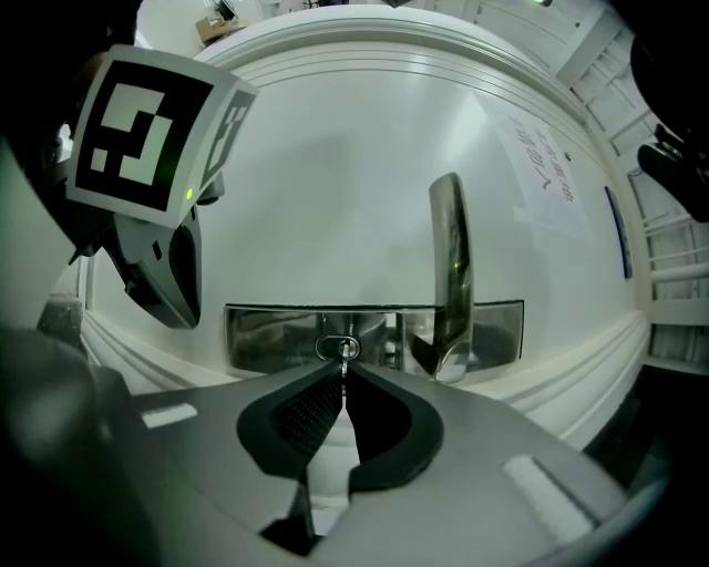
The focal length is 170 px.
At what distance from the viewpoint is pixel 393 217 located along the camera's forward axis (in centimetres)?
15.8

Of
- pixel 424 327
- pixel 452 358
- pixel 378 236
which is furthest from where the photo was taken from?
pixel 378 236

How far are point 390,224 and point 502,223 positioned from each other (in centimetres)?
13.8

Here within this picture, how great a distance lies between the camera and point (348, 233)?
158mm

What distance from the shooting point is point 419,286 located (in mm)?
151

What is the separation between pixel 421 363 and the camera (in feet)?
0.363

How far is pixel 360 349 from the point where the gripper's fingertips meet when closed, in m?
0.033

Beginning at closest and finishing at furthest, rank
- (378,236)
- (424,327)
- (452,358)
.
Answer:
(452,358) < (424,327) < (378,236)

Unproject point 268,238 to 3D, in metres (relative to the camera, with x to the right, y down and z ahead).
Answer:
(-0.089, -0.044, 0.162)

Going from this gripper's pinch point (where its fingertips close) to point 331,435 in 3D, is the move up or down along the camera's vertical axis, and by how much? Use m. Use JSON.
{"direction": "down", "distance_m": 0.079}

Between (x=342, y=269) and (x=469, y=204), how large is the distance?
15.8cm

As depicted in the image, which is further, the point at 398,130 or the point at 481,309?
the point at 398,130

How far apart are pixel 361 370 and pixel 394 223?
0.436 feet

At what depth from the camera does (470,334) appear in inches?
3.14

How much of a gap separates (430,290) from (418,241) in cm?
4.9

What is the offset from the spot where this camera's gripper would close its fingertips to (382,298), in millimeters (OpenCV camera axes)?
(34, -36, 45)

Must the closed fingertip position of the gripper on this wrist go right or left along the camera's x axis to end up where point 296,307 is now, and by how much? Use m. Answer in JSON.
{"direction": "left", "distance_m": 0.048}

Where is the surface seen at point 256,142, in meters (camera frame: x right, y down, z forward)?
(-0.138, -0.197, 0.178)

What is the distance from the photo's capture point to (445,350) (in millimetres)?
86

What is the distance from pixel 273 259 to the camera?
0.160 m

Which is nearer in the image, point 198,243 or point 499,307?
point 499,307

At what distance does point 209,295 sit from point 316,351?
0.474 feet

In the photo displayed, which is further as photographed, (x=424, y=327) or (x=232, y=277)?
(x=232, y=277)

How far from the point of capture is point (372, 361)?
0.135 meters

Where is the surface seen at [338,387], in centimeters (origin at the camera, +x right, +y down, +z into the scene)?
(-1.0, 6.8, 9.6)

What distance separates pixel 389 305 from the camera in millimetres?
151

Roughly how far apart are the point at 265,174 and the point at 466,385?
0.326m
